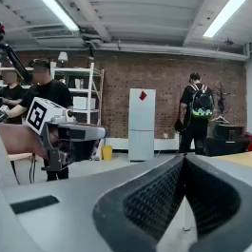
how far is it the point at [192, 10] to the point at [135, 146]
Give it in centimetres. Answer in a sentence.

My estimate is 277 cm.

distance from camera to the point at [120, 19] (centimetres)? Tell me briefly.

247 cm.

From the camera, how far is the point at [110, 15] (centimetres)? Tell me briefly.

Looks like 237 cm.

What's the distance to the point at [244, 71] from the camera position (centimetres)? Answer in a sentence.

The point at [244, 71] sits about 277 cm away.

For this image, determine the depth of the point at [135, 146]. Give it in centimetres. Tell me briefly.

Roughly 301 cm from the viewpoint.

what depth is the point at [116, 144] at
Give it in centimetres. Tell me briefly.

Somewhere near 366 cm.

